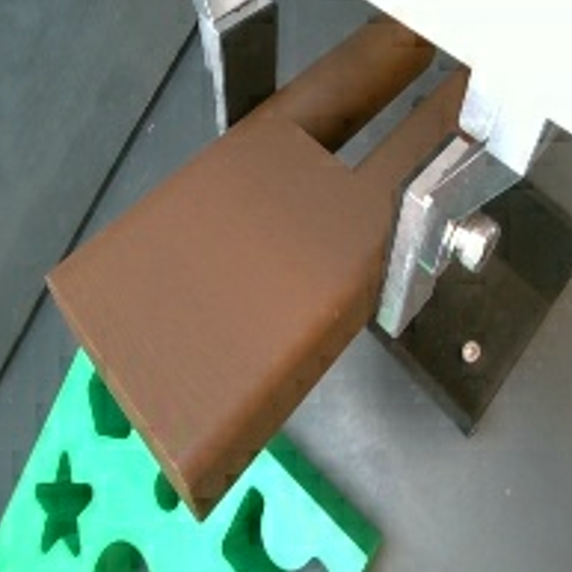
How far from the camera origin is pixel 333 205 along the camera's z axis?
0.137m

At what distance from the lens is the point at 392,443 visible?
300 mm

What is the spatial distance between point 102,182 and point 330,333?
0.348m

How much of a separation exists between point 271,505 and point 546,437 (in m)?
0.165

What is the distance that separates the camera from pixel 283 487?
0.887 feet

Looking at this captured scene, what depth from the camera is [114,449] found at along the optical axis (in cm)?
31.7

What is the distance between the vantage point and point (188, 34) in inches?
15.96

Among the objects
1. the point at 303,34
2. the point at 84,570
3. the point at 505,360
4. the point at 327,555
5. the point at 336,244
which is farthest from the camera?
the point at 303,34

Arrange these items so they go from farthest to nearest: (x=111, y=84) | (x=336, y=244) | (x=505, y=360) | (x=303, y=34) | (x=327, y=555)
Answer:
(x=111, y=84) > (x=303, y=34) > (x=505, y=360) > (x=327, y=555) > (x=336, y=244)

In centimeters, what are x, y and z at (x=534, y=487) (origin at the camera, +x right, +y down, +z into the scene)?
(14.6, 8.9, 26.7)

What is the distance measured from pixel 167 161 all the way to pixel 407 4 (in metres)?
0.348

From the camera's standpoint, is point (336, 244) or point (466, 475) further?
point (466, 475)

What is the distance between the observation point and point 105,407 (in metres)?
0.344

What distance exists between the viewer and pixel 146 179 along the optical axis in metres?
0.408

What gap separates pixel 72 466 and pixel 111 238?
9.88 inches

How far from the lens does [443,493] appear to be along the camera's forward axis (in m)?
0.284

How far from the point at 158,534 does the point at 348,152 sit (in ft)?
0.780

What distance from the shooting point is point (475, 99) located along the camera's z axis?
0.348 ft

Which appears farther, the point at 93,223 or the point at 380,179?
the point at 93,223

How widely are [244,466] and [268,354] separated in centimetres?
2.3

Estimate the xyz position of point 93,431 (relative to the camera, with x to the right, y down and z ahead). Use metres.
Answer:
(-0.137, 0.077, 0.326)

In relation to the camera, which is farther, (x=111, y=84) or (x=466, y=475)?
(x=111, y=84)

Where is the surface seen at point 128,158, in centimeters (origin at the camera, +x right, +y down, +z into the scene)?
(-14.1, -8.6, 41.9)
